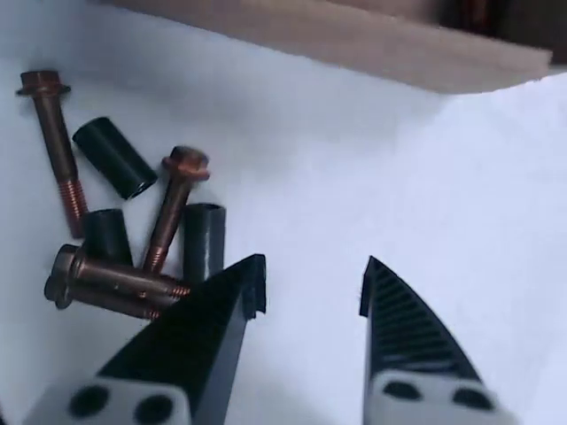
**What is the Euclidean distance between the point at <46, 112> and the point at <500, 274>? I need it in cm. A rough figure will do.**
21

**Let me know the depth of the point at <500, 274>. I need it in cm. A rough figure will do.**
18

**Estimate depth: the point at <46, 112>. I need it in cm. A rough figure will do.**
17

**Depth reading at the point at <213, 197>? I need it in cm. A rough figure will do.**
18

**how far the point at <213, 197> from the point at <339, 161>
I need it in cm. A rough figure will do.**
6

**Please report the distance between the lens and the point at <408, 268>. I need it in cm. A rough figure will do.**
18

